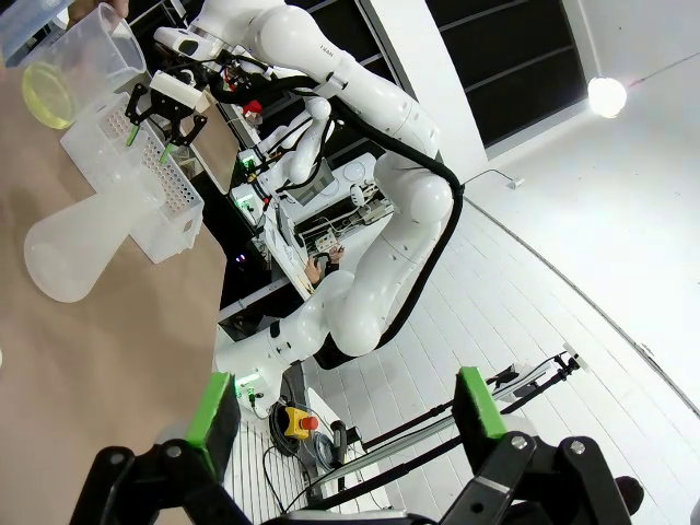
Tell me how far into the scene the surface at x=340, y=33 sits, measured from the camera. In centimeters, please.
380.3 centimeters.
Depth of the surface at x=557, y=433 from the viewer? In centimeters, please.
186.8 centimeters.
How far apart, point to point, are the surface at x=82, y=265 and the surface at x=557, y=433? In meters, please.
2.285 meters.
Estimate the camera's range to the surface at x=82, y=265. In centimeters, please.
36.9 centimeters.
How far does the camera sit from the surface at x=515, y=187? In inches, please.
152.2 inches.
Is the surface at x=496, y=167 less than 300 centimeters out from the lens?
No.
